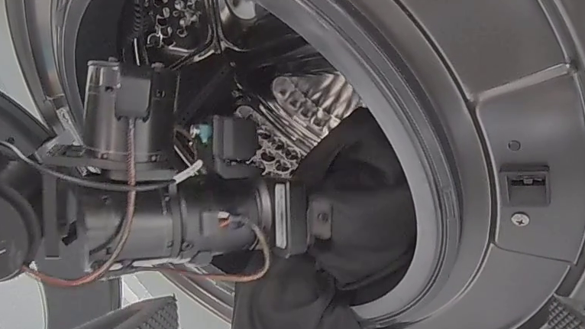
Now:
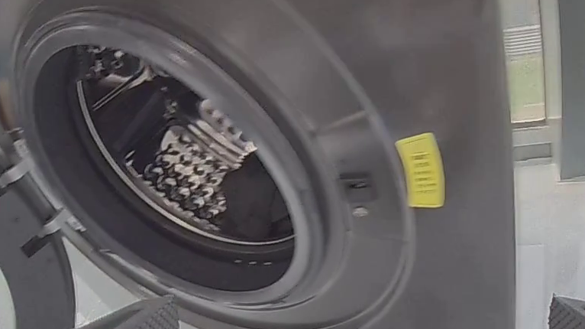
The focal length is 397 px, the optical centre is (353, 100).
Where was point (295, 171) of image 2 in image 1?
[435, 156]
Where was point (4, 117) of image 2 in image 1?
[45, 78]
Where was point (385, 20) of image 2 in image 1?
out of view
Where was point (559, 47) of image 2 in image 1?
out of view
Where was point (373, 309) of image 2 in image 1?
out of view
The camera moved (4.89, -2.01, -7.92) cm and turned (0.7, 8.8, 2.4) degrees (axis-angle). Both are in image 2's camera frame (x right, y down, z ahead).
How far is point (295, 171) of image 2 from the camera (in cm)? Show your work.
In image 1: (435, 156)
Lens distortion: small
With the camera's turn undone = (435, 156) rotated by (-0.7, -8.8, -2.4) degrees = (375, 158)
Disparity in x = 375 − 295 = 80 px
Pixels from centre = 375 − 353 = 22 px
Depth = (focal length × move right − pixels from centre × move ahead) ÷ disparity = (397 × 4.89 − 22 × (-7.92)) ÷ 80 = (1941.33 − (-174.24)) ÷ 80 = 2115.57 ÷ 80 = 26.4 cm
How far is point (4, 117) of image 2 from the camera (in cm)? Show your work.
In image 1: (45, 78)
Lens distortion: too large to triangulate
Depth by eye ≈ 34.1 cm
